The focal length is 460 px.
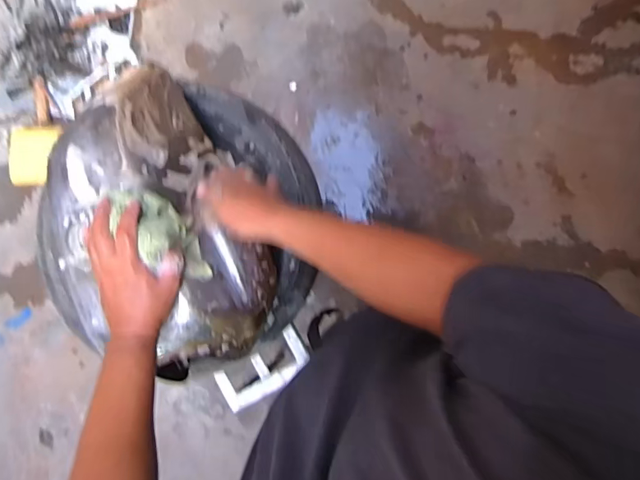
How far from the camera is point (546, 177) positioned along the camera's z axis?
1.521 metres

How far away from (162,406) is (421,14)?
5.259 ft

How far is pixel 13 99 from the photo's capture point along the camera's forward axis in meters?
1.678

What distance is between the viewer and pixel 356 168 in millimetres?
1569

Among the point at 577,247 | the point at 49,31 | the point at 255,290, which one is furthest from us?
the point at 49,31

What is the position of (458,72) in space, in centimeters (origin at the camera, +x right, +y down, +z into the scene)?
(45.3, -55.2, 156.6)

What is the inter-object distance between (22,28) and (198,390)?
4.942 feet

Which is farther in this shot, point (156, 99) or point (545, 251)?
point (545, 251)

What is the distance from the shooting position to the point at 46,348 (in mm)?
1679

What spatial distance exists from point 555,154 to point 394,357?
1.358m

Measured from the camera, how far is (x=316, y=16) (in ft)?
5.221

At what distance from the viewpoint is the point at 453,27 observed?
1551mm

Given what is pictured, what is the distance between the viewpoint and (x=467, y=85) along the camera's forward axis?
61.54 inches

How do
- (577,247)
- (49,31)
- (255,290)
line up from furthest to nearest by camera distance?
(49,31) → (577,247) → (255,290)

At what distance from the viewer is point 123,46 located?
5.417 ft

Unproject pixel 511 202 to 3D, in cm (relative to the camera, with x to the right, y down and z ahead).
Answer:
(60.2, -11.8, 152.0)

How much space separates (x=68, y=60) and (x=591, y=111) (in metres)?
1.806

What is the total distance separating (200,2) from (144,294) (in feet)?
4.816

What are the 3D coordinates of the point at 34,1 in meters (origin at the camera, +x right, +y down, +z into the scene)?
(-1.075, -0.897, 1.640)

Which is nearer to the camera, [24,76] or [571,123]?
[571,123]

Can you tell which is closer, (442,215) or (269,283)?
(269,283)

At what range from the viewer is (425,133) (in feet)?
5.146

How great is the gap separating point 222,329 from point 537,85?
1.381 m
